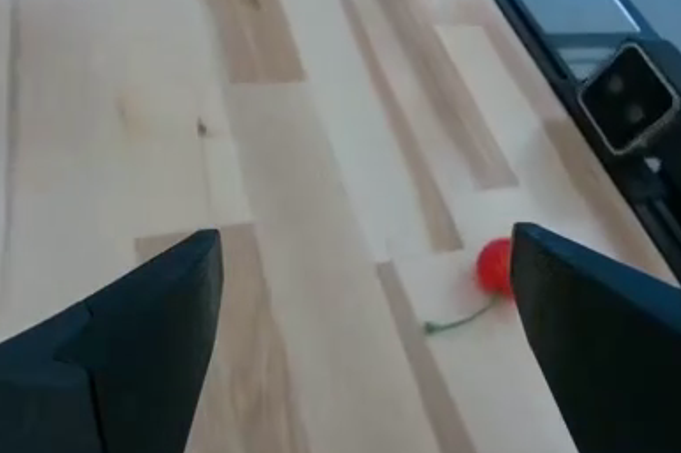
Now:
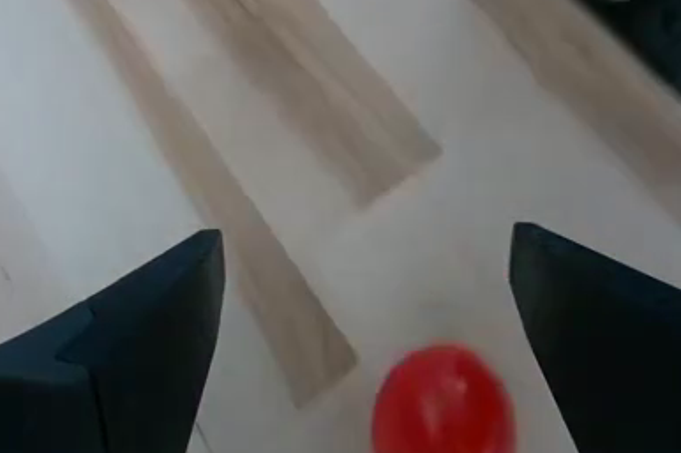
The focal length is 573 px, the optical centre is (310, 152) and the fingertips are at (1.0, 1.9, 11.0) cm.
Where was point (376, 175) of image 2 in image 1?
[486, 180]
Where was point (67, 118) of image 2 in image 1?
[351, 100]
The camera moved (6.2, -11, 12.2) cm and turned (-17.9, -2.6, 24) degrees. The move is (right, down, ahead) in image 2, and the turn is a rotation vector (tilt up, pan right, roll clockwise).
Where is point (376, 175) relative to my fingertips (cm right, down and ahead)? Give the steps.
In image 1: (486, 180)
Lens distortion: small
With the camera's turn undone = (486, 180) rotated by (17.9, 2.6, -24) degrees = (482, -85)
Disparity in y = -85 − 175 = -260 px
Pixels from centre = -85 − 152 = -237 px
Depth = (focal length × move down − pixels from centre × move ahead) ÷ disparity = (573 × (-11) − (-237) × 12.2) ÷ (-260) = (-6303 − (-2891.4)) ÷ (-260) = -3411.6 ÷ (-260) = 13.1 cm
Right of the camera = (x − centre x) × depth ÷ focal length = (376 − 310) × 13.1 ÷ 573 = 1.5 cm
Down from the camera = (y − centre y) × depth ÷ focal length = (175 − 152) × 13.1 ÷ 573 = 0.5 cm
From the fingertips = (right, down, depth) − fingertips = (1.5, 0.5, 13.1) − (1.0, 1.9, 11.0) = (0.5, -1.4, 2.1) cm
Between the fingers? no
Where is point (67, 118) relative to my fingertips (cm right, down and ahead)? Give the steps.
In image 1: (351, 100)
Lens distortion: small
With the camera's turn undone = (351, 100) rotated by (17.9, 2.6, -24) degrees = (315, -107)
Disparity in x = 315 − 67 = 248 px
Pixels from centre = 315 − 310 = 5 px
Depth = (focal length × move right − pixels from centre × move ahead) ÷ disparity = (573 × 6.2 − 5 × 12.2) ÷ 248 = (3552.6 − 61) ÷ 248 = 3491.6 ÷ 248 = 14.1 cm
Right of the camera = (x − centre x) × depth ÷ focal length = (67 − 310) × 14.1 ÷ 573 = -6.0 cm
Down from the camera = (y − centre y) × depth ÷ focal length = (118 − 152) × 14.1 ÷ 573 = -0.8 cm
From the fingertips = (right, down, depth) − fingertips = (-6.0, -0.8, 14.1) − (1.0, 1.9, 11.0) = (-7.0, -2.7, 3.1) cm
Between the fingers? no
